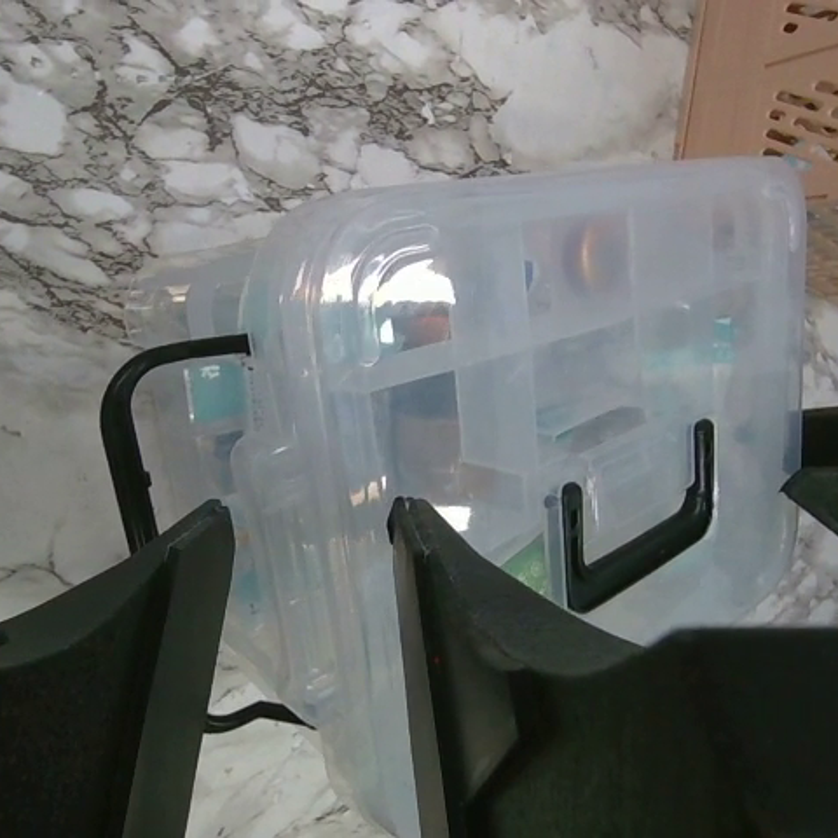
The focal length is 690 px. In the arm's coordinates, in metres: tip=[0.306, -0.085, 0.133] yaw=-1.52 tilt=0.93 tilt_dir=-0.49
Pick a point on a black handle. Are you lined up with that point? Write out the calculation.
Black handle: pixel (599, 580)
Going straight down, the gripper lands at: (310, 513)
Gap right in the image ≈ 0.089 m
Gap up in the image ≈ -0.030 m
Image right, in the arm's axes = (cos(yaw), sin(yaw)) = (cos(-1.52), sin(-1.52)) = (0.051, -0.999)
Image up, in the arm's axes = (-sin(yaw), cos(yaw)) = (0.999, 0.051)
Move = gap right × image right + gap up × image up = 0.089 × (0.051, -0.999) + (-0.030) × (0.999, 0.051) = (-0.025, -0.090) m
New position = tip + move = (0.306, -0.085) + (-0.025, -0.090) = (0.281, -0.175) m
Length of the move = √((-0.025)² + (-0.090)²) = 0.093 m
Lined up (within 0.02 m)? 0.093 ≥ 0.02, so no
